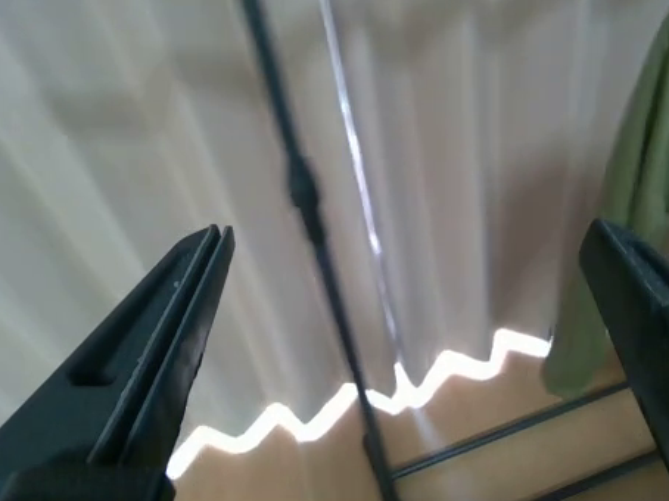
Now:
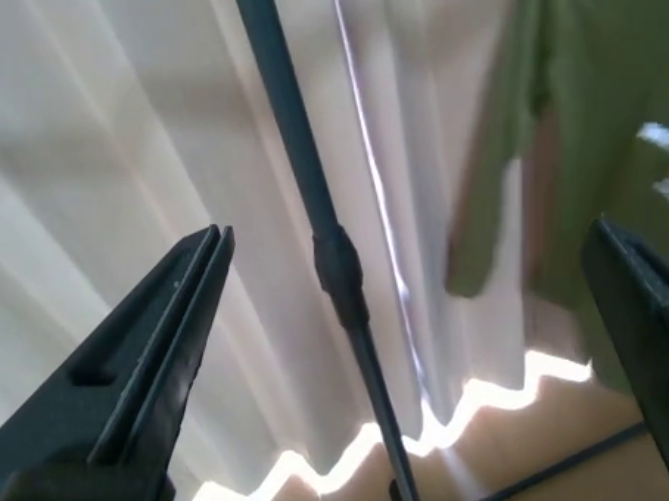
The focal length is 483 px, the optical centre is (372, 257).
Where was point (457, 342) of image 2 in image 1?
[427, 307]
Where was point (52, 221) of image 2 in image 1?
[91, 167]
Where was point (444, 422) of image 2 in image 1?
[416, 384]
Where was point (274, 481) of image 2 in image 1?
[261, 428]
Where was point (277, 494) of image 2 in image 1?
[263, 439]
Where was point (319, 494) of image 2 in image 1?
[300, 441]
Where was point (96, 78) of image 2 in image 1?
[135, 52]
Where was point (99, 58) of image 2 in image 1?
[139, 37]
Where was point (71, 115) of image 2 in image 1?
[114, 80]
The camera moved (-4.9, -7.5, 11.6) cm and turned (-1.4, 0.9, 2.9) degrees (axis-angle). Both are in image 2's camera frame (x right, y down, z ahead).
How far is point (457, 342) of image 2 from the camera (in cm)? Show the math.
Same point in image 1: (427, 307)
Lens distortion: small
Without the rotation = (427, 307) rotated by (1.4, -0.9, -2.9) degrees = (421, 292)
Disparity in y = 292 - 342 = -50 px
Pixels from centre = 292 - 257 = 35 px
Depth = (focal length · move down - pixels from centre · move ahead) / disparity = (483 · (-7.5) - 35 · 11.6) / (-50) = (-3622.5 - 406) / (-50) = -4028.5 / (-50) = 80.6 cm
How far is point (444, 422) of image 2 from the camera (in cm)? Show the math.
Same point in image 1: (416, 384)
Lens distortion: small
Without the rotation = (416, 384) rotated by (1.4, -0.9, -2.9) degrees = (414, 369)
Disparity in y = 369 - 422 = -53 px
Pixels from centre = 369 - 257 = 112 px
Depth = (focal length · move down - pixels from centre · move ahead) / disparity = (483 · (-7.5) - 112 · 11.6) / (-53) = (-3622.5 - 1299.2) / (-53) = -4921.7 / (-53) = 92.9 cm
